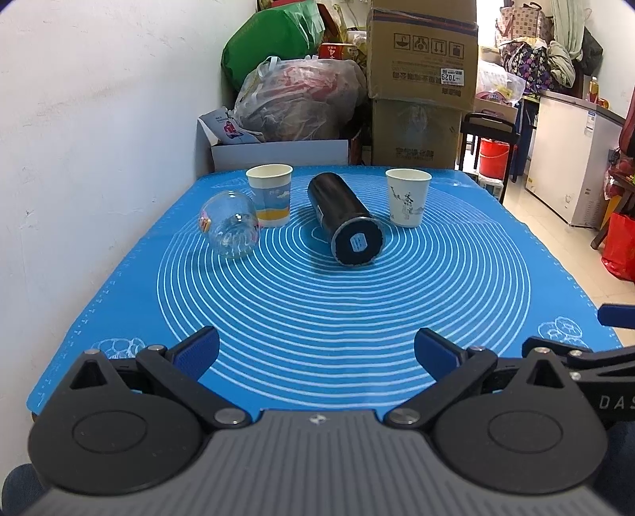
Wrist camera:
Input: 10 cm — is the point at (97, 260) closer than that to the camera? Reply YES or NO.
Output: NO
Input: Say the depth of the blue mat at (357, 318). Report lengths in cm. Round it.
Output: From where the picture was taken, the blue mat at (357, 318) is about 29 cm away.
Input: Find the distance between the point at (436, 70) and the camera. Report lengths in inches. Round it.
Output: From where the picture was taken, the point at (436, 70) is about 21 in away.
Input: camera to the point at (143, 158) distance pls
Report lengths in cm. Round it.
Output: The estimated depth of the point at (143, 158) from the camera is 45 cm.
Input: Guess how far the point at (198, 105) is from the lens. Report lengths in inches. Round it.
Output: From the lens, the point at (198, 105) is about 25 in away.
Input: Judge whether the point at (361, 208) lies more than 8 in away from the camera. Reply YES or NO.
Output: YES
